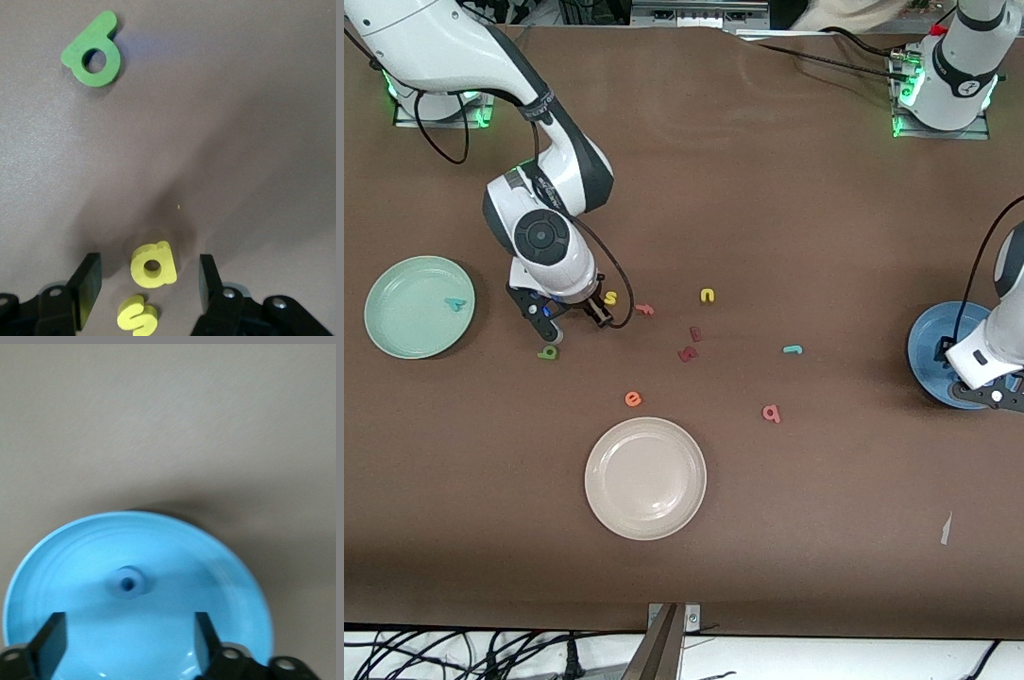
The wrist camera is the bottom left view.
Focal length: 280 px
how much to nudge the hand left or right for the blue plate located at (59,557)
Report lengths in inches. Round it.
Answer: Looks like 2 inches left.
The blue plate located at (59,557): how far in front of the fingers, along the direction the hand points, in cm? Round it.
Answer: Roughly 5 centimeters ahead of the tips.
